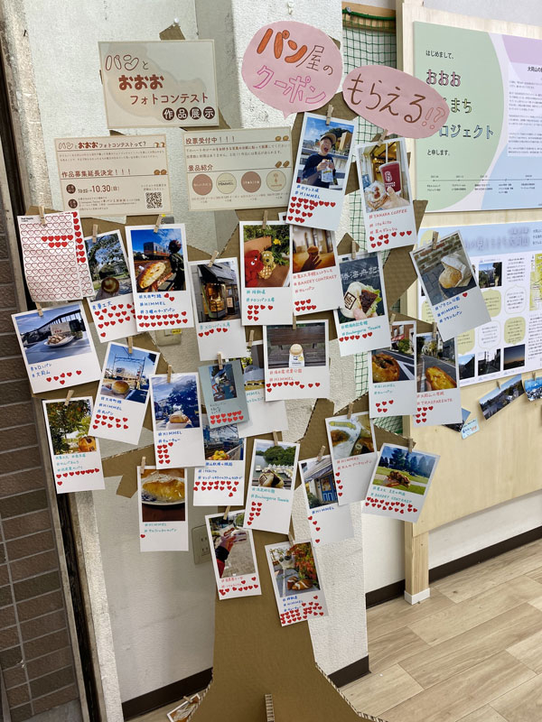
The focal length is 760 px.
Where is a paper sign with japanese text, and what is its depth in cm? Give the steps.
Position in the image: (159, 83)
Opposite edges: (102, 80), (216, 86)
Apparent size = √((216 − 102)² + (86 − 80)²) = 114 px
Actual size ≈ 24.7 cm
Depth = focal length × actual size / apparent size = 760 × 24.7 / 114 = 164.7 cm
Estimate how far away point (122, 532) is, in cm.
219.5
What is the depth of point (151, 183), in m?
1.681
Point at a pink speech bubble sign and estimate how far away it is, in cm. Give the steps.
Position in the image: (395, 101)
Opposite edges: (344, 79), (445, 121)
Apparent size = √((445 − 344)² + (121 − 79)²) = 109 px
Actual size ≈ 25.5 cm
Depth = focal length × actual size / apparent size = 760 × 25.5 / 109 = 177.8 cm
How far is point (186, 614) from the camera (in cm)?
234.6
